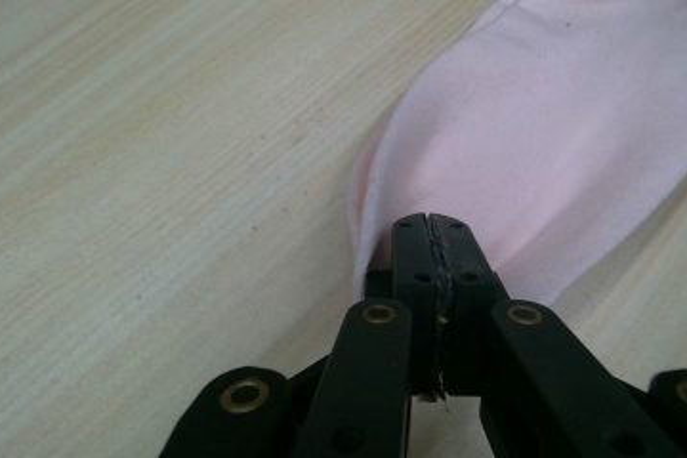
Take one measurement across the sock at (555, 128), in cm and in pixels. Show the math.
Physical size ~ 7.3 cm
Edges: (462, 39), (645, 215)
Apparent size = sqrt((645 - 462)**2 + (215 - 39)**2) = 254 px
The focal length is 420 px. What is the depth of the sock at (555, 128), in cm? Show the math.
Distance = focal length * physical size / apparent size = 420 * 7.3 / 254 = 12.1 cm
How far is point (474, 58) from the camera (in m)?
0.12
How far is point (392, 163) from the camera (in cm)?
10.3
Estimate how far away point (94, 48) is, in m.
0.13
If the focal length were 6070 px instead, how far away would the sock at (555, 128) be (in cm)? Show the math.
Distance = focal length * physical size / apparent size = 6070 * 7.3 / 254 = 174.5 cm
